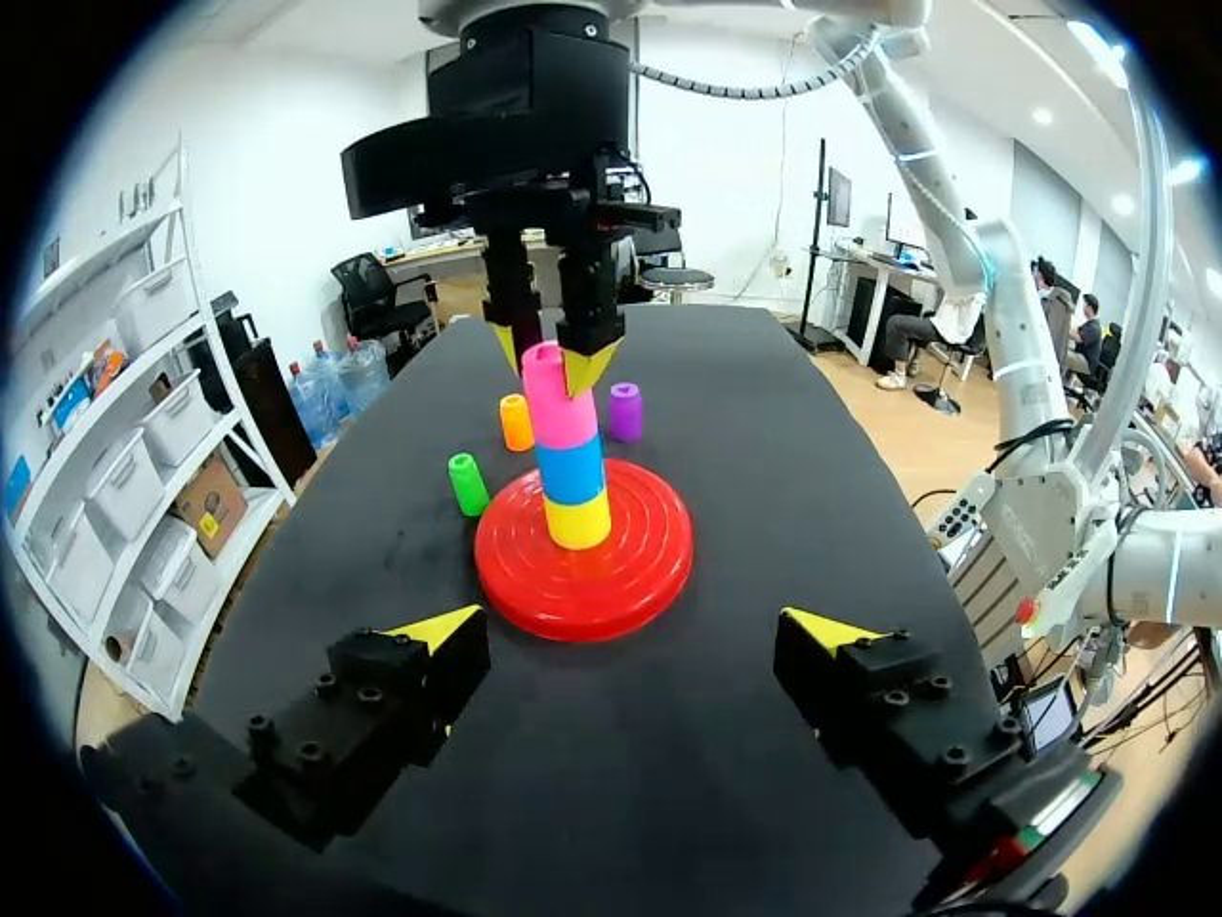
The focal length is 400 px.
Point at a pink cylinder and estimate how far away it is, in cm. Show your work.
Location: (566, 421)
Edges: (547, 343), (570, 447)
Size in pixels = sqrt((570 - 547)^2 + (447 - 343)^2) = 107 px
True size: about 6.2 cm
Distance from the camera = focal length * true size / size in pixels = 400 * 6.2 / 107 = 23.2 cm
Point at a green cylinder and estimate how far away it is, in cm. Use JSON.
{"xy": [464, 472], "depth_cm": 31.6}
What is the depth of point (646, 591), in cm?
25.9
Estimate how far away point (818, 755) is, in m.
0.18
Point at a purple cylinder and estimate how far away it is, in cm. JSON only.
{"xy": [625, 419], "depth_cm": 41.1}
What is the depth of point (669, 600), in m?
0.27
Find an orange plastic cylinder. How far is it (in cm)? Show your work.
Location: (516, 415)
Edges: (510, 396), (521, 449)
Size in pixels = sqrt((521 - 510)^2 + (449 - 396)^2) = 54 px
True size: about 5.6 cm
Distance from the camera = focal length * true size / size in pixels = 400 * 5.6 / 54 = 41.5 cm
